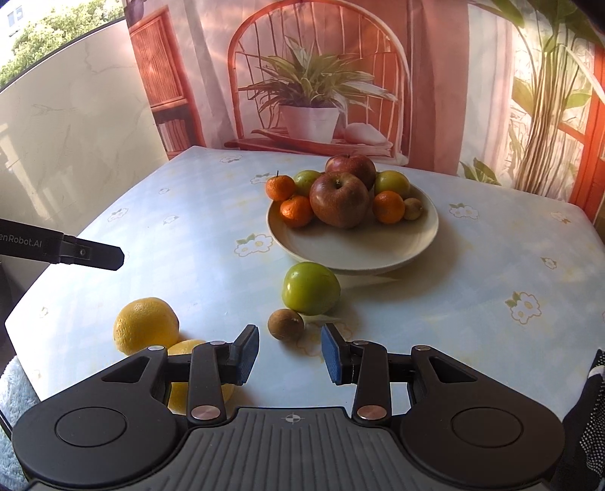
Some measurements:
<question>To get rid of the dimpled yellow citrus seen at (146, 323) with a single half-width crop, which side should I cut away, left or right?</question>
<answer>left</answer>
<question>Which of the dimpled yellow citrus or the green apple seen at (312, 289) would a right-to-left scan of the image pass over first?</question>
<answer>the green apple</answer>
